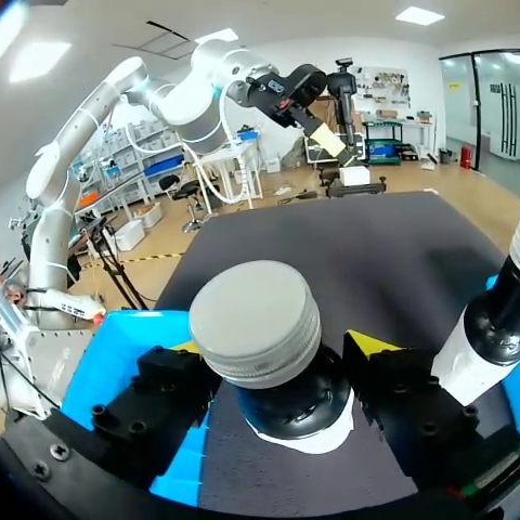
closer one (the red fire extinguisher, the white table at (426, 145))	the red fire extinguisher
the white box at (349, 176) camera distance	2286 mm
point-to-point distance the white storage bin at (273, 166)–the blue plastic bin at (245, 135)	1109 mm
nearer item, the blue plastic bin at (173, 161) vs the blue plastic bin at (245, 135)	the blue plastic bin at (245, 135)
